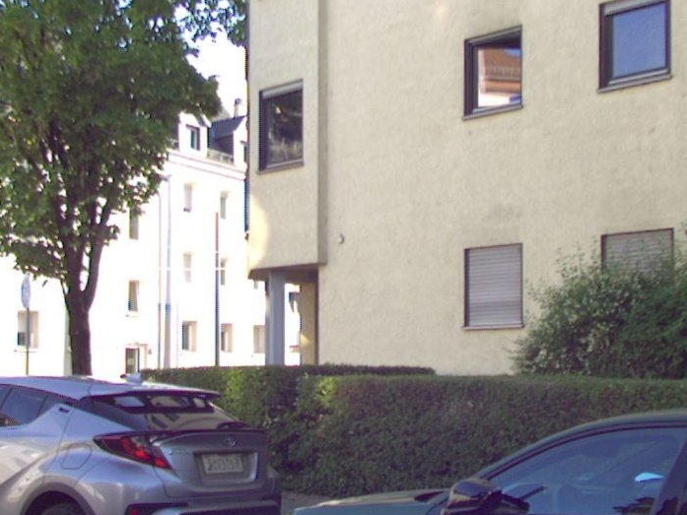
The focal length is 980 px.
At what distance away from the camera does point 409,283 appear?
44.5ft

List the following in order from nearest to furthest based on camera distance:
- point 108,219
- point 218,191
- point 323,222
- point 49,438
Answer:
point 49,438 → point 323,222 → point 108,219 → point 218,191

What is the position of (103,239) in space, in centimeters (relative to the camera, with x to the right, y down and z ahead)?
(-435, -30, 1767)

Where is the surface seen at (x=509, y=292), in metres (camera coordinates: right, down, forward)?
(2.10, 0.45, 12.60)

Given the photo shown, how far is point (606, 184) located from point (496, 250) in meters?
1.65

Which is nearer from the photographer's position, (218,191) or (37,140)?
(37,140)

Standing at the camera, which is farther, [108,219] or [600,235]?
[108,219]

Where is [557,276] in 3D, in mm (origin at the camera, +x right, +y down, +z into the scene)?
(2586, 231, 12116)

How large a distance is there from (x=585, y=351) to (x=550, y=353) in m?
0.54

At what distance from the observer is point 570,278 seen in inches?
473

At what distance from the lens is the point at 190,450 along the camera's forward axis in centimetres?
637

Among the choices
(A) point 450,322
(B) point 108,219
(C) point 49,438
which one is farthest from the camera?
(B) point 108,219

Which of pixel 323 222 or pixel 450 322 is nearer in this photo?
pixel 450 322

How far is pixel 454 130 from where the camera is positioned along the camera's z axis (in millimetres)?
13351

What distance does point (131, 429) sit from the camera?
248 inches

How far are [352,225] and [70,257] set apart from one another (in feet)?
18.4

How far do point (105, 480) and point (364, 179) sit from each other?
877 centimetres

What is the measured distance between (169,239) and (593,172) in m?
33.3

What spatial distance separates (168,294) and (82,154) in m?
26.8

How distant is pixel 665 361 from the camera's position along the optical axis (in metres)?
9.50

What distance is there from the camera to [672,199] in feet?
37.1

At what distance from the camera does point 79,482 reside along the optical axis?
20.3 ft

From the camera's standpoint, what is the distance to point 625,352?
31.5ft
